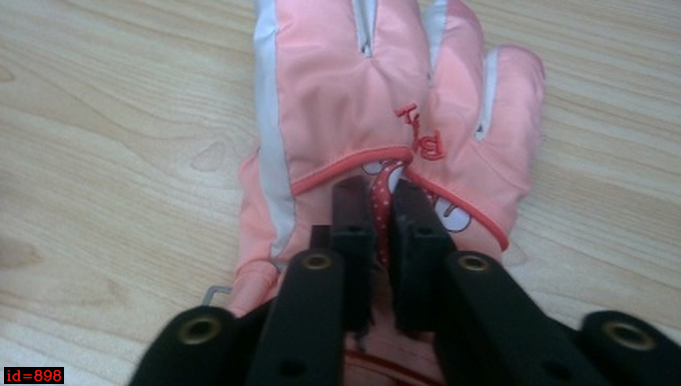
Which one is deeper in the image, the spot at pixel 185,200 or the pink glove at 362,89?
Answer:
the spot at pixel 185,200
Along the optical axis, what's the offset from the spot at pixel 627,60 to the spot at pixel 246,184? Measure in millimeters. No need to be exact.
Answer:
-43mm
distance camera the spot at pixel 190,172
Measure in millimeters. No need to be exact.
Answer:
136mm
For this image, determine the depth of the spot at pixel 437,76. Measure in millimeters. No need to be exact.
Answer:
111mm
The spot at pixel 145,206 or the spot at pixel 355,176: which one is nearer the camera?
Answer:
the spot at pixel 355,176
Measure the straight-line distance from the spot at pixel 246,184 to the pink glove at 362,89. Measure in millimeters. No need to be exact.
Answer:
48mm
